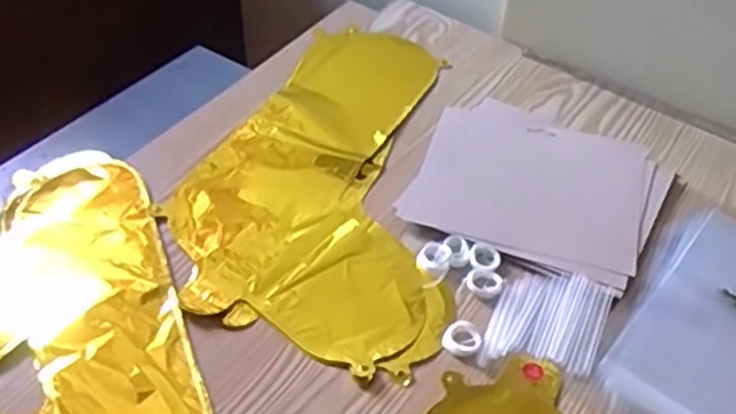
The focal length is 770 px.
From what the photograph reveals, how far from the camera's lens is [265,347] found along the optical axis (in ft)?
1.865

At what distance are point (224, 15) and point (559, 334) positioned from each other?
2.727 feet

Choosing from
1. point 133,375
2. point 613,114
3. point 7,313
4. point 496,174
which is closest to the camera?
point 133,375

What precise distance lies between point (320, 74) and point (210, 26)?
448mm

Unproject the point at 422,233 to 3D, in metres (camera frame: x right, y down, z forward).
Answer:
(0.046, 0.022, 0.652)

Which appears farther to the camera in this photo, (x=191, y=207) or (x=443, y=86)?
(x=443, y=86)

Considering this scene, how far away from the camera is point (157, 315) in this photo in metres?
0.575

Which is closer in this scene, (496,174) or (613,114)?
(496,174)

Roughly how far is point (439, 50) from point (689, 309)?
15.93 inches

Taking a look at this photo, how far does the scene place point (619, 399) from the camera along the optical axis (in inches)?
21.33

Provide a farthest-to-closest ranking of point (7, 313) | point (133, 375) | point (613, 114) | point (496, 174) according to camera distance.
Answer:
point (613, 114) > point (496, 174) > point (7, 313) > point (133, 375)

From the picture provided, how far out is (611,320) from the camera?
58.6 centimetres

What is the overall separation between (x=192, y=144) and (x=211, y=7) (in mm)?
521

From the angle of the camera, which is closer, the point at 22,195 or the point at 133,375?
the point at 133,375

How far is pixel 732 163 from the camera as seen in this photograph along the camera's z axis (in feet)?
2.403

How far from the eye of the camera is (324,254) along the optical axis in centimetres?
63.7

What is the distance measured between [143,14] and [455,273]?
2.382 feet

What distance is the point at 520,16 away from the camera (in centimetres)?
85.0

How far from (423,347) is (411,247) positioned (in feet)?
0.324

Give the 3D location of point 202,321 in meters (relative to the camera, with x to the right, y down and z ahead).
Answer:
(-0.126, 0.087, 0.586)

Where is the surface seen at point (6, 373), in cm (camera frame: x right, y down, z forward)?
(-25.7, 11.8, 54.6)

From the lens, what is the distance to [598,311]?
1.937 feet

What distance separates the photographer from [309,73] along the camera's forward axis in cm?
81.9
